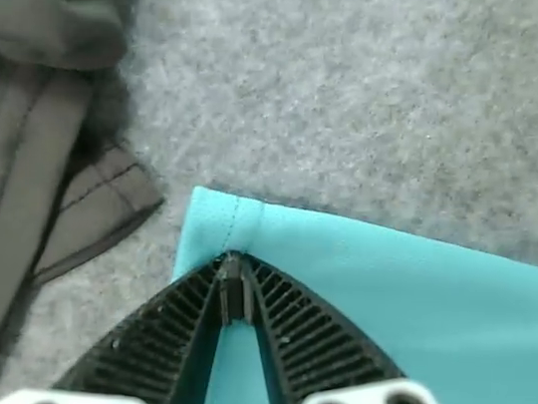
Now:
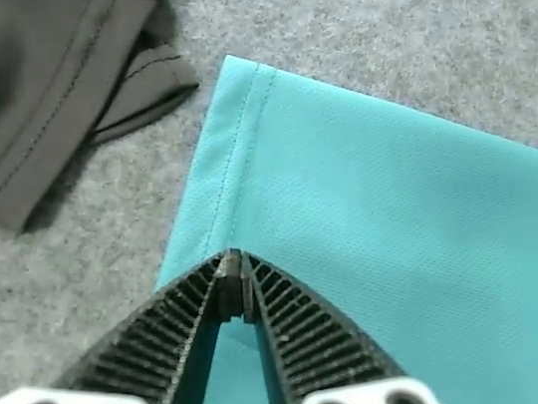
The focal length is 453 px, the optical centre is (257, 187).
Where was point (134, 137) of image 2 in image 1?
[84, 269]
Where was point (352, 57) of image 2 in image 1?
[374, 140]
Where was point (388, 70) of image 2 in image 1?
[424, 156]
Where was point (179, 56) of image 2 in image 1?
[133, 165]
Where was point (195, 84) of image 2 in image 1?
[158, 202]
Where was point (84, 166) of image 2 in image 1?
[28, 310]
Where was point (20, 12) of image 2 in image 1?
out of view
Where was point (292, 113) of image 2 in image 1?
[287, 236]
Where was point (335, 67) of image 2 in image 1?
[350, 157]
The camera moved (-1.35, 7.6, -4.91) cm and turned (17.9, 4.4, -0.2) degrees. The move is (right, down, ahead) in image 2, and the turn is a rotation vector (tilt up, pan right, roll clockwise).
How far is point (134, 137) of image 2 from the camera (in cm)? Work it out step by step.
In image 1: (84, 269)
Lens distortion: small
With the camera's turn undone = (84, 269) rotated by (-17.9, -4.4, 0.2) degrees = (18, 435)
Shift in y = 435 - 137 = 298 px
Pixels from centre = 435 - 187 = 248 px
Depth = (focal length · move down - pixels from centre · move ahead) / shift = (453 · 7.6 - 248 · (-4.91)) / 298 = (3442.8 - (-1217.68)) / 298 = 4660.48 / 298 = 15.6 cm
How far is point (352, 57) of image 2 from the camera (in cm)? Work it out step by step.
In image 1: (374, 140)
Lens distortion: small
With the camera's turn undone = (374, 140) rotated by (-17.9, -4.4, 0.2) degrees = (339, 283)
Shift in y = 283 - 57 = 226 px
Pixels from centre = 283 - 187 = 96 px
Depth = (focal length · move down - pixels from centre · move ahead) / shift = (453 · 7.6 - 96 · (-4.91)) / 226 = (3442.8 - (-471.36)) / 226 = 3914.16 / 226 = 17.3 cm
